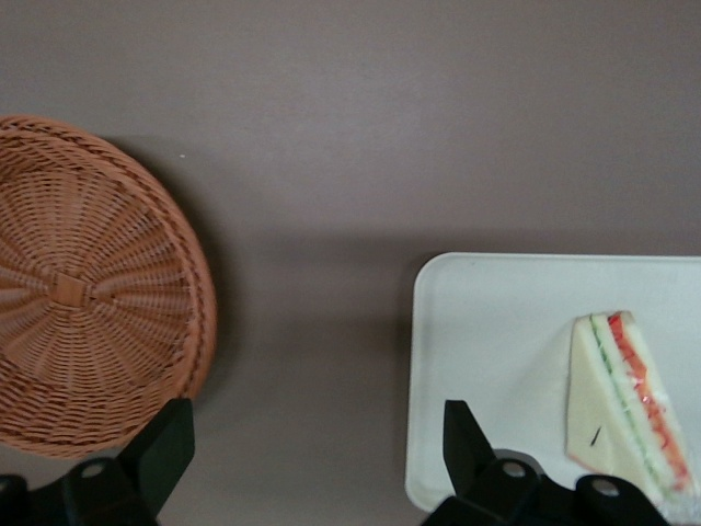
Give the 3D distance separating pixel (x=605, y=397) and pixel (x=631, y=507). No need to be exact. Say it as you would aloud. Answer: thirty-one centimetres
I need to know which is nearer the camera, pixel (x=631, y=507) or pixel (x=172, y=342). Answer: pixel (x=631, y=507)
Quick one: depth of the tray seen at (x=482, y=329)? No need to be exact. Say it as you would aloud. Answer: thirty-nine centimetres
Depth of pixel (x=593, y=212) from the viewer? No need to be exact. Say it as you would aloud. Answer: thirty-seven centimetres
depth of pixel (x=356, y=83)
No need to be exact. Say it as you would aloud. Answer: thirty-five centimetres
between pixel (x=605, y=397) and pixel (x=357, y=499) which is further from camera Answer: pixel (x=357, y=499)
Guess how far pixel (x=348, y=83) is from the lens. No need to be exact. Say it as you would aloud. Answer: thirty-five centimetres
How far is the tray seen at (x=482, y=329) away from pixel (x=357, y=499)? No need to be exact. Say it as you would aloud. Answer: twenty-two centimetres
